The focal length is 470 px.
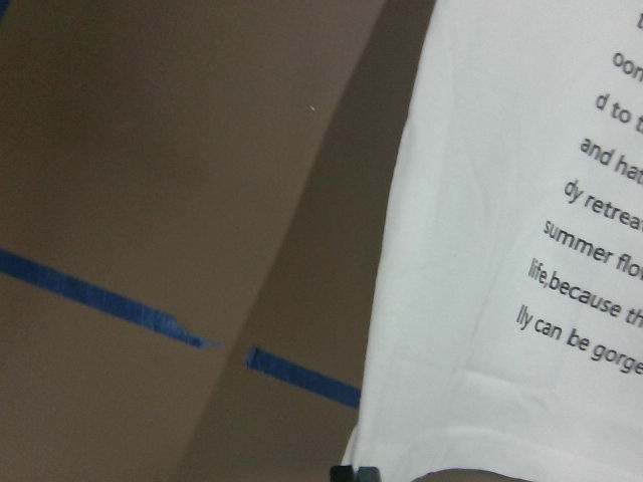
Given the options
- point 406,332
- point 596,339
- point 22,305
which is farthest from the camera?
point 596,339

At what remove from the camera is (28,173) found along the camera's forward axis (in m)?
0.225

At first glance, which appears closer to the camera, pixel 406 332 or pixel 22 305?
pixel 406 332

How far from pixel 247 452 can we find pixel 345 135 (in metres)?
0.184

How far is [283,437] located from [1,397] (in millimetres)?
147

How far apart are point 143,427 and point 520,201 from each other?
0.231 metres

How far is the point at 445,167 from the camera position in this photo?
0.216 metres

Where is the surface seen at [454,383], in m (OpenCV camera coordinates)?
(0.067, 0.070, 0.235)

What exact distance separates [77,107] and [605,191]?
0.271 meters

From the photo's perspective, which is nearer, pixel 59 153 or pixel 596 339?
pixel 59 153

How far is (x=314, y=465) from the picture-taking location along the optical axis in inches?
10.67

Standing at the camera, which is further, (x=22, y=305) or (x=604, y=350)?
(x=604, y=350)

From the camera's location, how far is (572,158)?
242 millimetres

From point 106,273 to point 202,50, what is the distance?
122 mm

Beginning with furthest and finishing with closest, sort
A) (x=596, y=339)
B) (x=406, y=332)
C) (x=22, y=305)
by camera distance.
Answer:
(x=596, y=339), (x=22, y=305), (x=406, y=332)

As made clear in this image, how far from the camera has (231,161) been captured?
241mm

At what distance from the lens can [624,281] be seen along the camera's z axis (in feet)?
0.823

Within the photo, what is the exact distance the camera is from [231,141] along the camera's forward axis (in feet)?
0.785

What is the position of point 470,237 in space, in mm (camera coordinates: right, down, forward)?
(72, -3, 227)

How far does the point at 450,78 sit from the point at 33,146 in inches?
7.88

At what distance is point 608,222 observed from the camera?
0.811 feet

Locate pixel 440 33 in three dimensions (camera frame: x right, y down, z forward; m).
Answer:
(0.054, -0.096, 0.212)

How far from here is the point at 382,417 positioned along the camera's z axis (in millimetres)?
200
